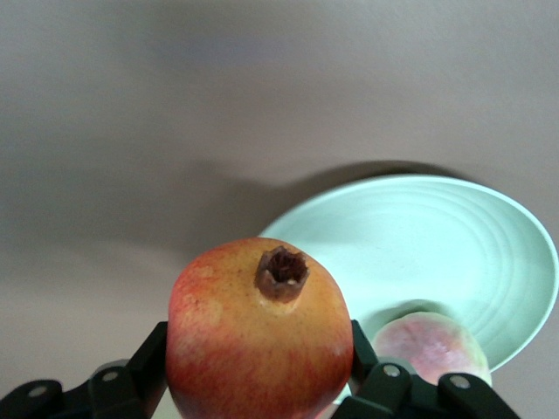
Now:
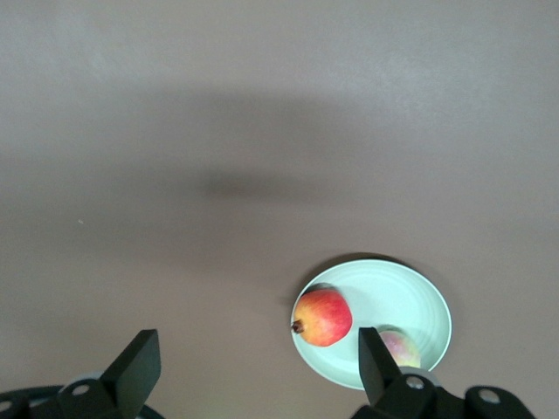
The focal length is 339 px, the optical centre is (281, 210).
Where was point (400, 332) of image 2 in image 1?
[442, 313]
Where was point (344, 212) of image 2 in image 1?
[322, 58]
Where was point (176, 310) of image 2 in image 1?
[3, 315]
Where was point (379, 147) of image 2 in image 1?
out of view
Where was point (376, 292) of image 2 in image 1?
[397, 244]
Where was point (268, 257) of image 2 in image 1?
[155, 192]
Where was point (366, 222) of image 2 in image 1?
[378, 80]
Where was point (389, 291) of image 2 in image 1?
[427, 238]
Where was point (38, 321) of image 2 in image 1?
out of view
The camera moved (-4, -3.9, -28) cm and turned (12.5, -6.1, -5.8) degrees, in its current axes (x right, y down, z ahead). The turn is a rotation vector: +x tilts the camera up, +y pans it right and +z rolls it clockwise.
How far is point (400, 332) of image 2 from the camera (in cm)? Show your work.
Match in image 1: (442, 313)
Lens distortion: small
With the camera's turn undone = (442, 313) rotated by (-12.5, 6.1, 5.8) degrees = (492, 432)
Parallax in y = 432 - 332 = 100 px
Pixels from centre = 432 - 210 = 222 px
Depth = (focal length * move down - pixels from centre * move ahead) / parallax = (339 * (-3.9) - 222 * (-28)) / 100 = (-1322.1 - (-6216)) / 100 = 4893.9 / 100 = 48.9 cm
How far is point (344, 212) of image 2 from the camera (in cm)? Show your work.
Match in image 1: (322, 58)
Lens distortion: small
With the camera's turn undone = (322, 58) rotated by (-12.5, 6.1, 5.8) degrees = (366, 144)
Parallax in y = 144 - 212 = -68 px
Pixels from centre = 144 - 210 = -66 px
Depth = (focal length * move down - pixels from centre * move ahead) / parallax = (339 * (-3.9) - (-66) * (-28)) / (-68) = (-1322.1 - 1848) / (-68) = -3170.1 / (-68) = 46.6 cm
